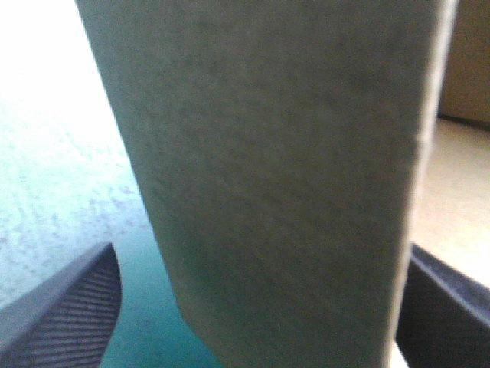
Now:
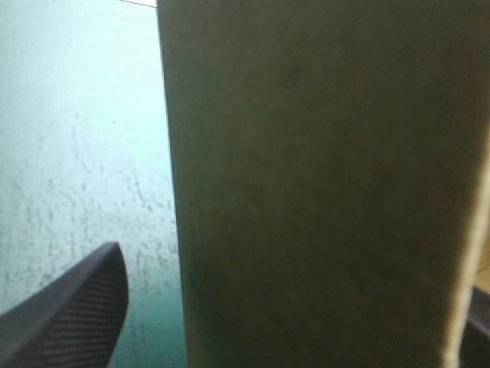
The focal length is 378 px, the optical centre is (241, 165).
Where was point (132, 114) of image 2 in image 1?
[46, 63]
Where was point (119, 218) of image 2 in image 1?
[60, 171]
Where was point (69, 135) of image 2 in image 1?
out of view
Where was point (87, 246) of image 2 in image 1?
[33, 204]
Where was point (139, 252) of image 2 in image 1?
[90, 200]
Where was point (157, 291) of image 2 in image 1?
[118, 232]
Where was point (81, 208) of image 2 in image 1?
[16, 168]
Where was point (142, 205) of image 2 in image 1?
[82, 155]
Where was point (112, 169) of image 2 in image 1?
[38, 123]
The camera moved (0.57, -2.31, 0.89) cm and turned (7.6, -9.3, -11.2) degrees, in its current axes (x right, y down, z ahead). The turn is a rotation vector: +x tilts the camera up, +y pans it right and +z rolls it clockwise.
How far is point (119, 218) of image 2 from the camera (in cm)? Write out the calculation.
Same point in image 1: (60, 171)
Lens distortion: small
Without the rotation = (60, 171) rotated by (-7.6, 9.3, 11.2) degrees = (127, 192)
Shift in y = 192 - 218 = -26 px
Pixels from centre = 192 - 165 = 27 px
Depth = (focal length × move down - pixels from centre × move ahead) / shift = (378 × (-2.31) - 27 × 0.89) / (-26) = (-873.18 - 24.03) / (-26) = -897.21 / (-26) = 34.5 cm
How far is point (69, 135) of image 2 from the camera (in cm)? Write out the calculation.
Same point in image 1: out of view, so can't triangulate
Estimated depth ≈ 36.5 cm
